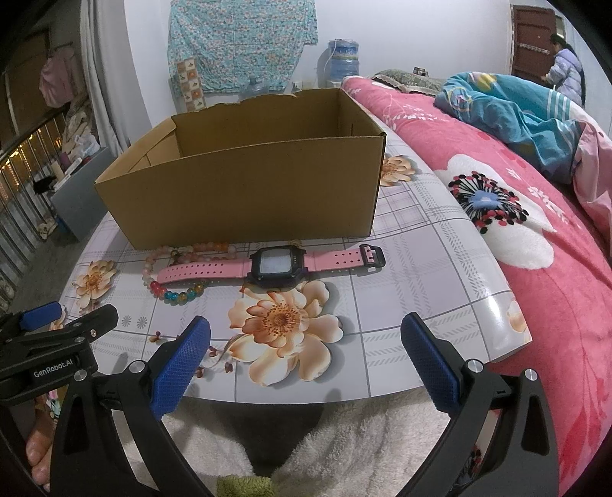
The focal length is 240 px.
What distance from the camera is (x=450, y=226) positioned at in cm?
20.7

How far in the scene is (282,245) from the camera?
9.17 inches

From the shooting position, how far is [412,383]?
0.136m

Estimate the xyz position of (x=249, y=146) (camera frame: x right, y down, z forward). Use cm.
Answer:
(-3.8, -7.5, 15.3)

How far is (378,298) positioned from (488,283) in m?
0.105

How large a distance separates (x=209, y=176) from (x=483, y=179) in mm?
325

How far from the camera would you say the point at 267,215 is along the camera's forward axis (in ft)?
0.685

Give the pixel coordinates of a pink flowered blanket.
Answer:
(536,249)

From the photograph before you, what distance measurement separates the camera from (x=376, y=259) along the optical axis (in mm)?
205

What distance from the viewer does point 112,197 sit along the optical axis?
180 mm

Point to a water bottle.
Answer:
(343, 61)

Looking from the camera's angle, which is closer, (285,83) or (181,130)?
(181,130)

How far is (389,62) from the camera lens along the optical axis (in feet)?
5.176

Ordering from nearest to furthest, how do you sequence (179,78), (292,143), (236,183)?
(292,143), (236,183), (179,78)

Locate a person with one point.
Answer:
(565, 72)

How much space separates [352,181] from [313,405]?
0.558 feet

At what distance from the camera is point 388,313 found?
0.174 m

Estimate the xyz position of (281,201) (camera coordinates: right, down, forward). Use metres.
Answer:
(-0.019, -0.043, 0.196)

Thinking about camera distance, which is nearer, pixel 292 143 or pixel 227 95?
pixel 292 143
